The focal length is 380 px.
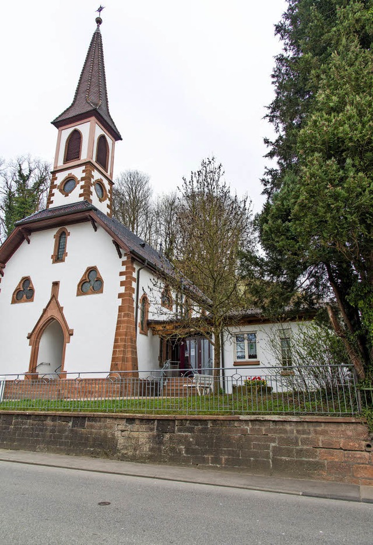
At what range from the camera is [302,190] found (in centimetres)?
691

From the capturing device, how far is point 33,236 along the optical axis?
18.8 m

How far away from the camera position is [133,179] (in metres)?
34.5

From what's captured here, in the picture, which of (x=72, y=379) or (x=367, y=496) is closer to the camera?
(x=367, y=496)

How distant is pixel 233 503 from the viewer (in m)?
5.58

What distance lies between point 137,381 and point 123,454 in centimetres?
299

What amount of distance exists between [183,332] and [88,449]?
555 cm

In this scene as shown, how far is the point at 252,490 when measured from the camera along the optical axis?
6328mm

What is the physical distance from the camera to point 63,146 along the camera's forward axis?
21547mm

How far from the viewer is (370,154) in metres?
6.69

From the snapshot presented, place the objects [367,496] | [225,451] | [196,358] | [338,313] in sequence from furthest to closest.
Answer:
[196,358] > [338,313] > [225,451] > [367,496]

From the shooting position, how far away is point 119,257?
16219 mm

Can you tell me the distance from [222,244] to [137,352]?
642cm

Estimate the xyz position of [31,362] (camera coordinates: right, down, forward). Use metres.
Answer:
(-6.83, 3.98, 16.75)

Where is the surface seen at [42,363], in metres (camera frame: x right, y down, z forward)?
(-6.50, 4.10, 17.17)

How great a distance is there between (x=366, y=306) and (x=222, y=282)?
535cm

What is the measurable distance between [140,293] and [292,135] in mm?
9338

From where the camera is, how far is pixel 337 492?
19.9 ft

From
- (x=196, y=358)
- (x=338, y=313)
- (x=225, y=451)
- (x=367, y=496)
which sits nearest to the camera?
(x=367, y=496)

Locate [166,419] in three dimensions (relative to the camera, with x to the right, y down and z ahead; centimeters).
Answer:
(-42, 316, 818)

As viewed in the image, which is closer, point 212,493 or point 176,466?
point 212,493

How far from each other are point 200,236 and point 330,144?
591 centimetres

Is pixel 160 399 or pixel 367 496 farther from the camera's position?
pixel 160 399
